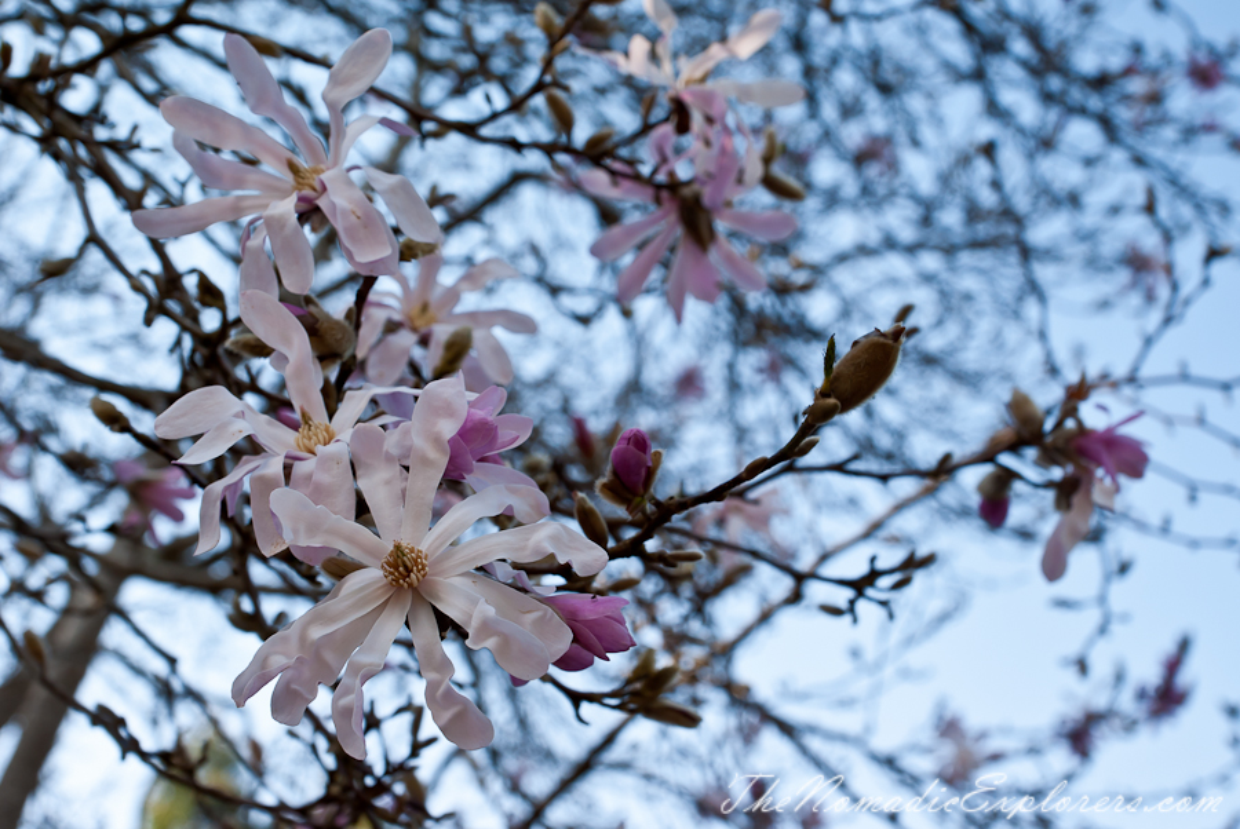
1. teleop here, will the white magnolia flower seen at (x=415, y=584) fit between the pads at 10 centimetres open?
yes
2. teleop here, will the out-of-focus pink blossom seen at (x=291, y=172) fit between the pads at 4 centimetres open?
no
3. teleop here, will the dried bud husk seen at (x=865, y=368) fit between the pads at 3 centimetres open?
yes
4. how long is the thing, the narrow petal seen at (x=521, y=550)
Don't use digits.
four centimetres
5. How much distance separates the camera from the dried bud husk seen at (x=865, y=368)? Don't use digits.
twenty-nine centimetres
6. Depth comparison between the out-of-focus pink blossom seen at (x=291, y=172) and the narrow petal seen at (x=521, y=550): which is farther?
the out-of-focus pink blossom
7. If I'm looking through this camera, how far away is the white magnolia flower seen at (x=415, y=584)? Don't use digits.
twenty-eight centimetres
